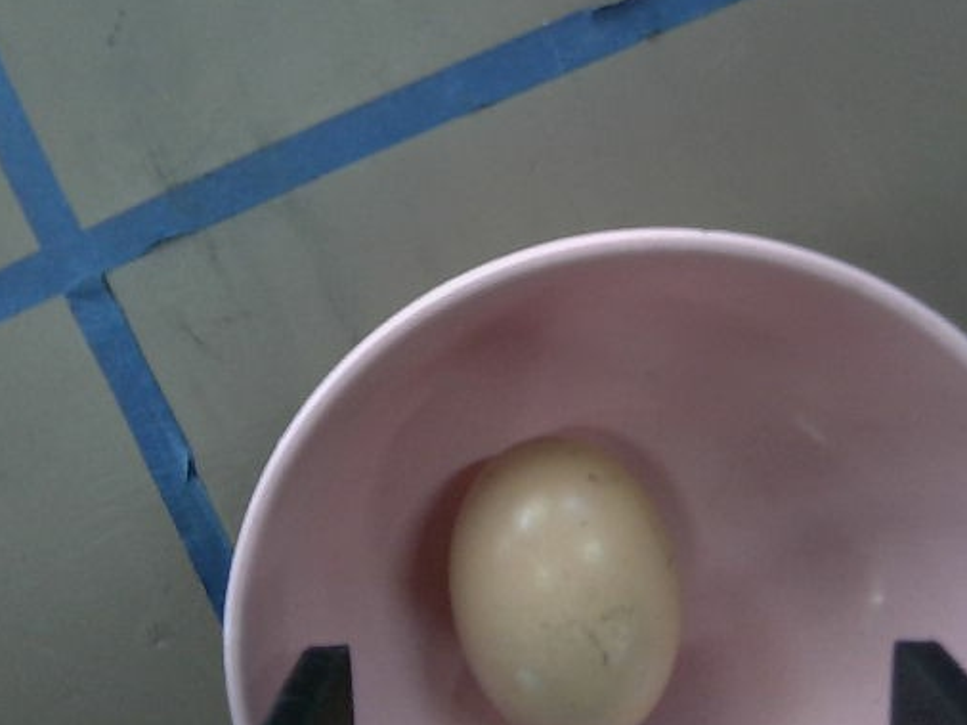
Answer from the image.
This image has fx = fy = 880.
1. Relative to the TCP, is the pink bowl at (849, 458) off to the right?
yes
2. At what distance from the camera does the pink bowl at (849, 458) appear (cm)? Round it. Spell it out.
sixteen centimetres
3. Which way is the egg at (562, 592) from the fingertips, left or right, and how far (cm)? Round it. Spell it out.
one centimetre left
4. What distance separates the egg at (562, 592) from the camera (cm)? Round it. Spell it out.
sixteen centimetres
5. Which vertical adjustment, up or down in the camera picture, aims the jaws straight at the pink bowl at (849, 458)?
up
